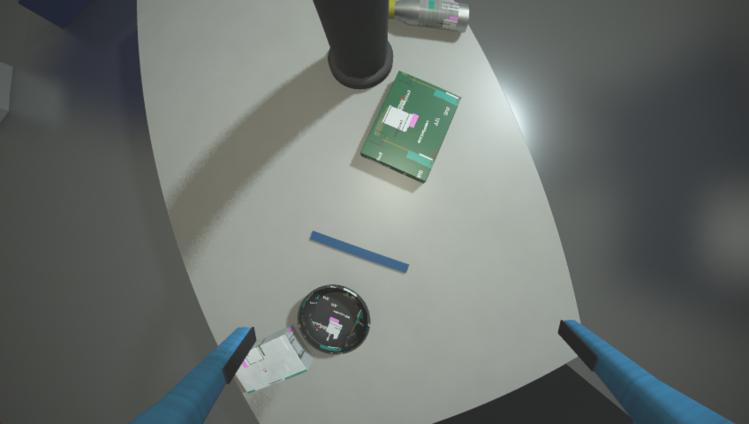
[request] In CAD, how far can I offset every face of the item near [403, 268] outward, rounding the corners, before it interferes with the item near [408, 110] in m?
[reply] 0.106
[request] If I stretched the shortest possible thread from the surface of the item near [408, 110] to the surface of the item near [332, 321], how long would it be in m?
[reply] 0.158
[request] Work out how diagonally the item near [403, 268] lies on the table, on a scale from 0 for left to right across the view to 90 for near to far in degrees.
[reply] 19
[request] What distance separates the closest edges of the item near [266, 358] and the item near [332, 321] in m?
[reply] 0.021
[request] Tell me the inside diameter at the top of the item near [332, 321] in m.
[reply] 0.087
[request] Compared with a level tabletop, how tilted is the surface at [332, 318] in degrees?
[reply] 0
